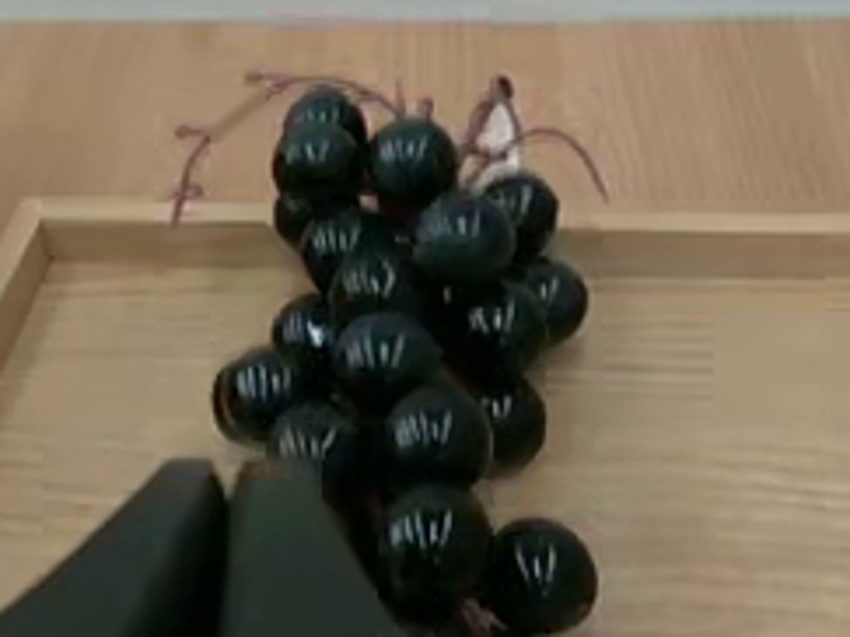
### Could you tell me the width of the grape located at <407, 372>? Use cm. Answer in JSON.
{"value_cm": 2.0}

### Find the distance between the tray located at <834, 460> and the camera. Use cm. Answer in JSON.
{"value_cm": 30.1}

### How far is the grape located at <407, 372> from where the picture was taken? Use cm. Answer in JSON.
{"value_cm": 26.4}

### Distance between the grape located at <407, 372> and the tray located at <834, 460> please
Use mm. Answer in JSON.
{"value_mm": 106}

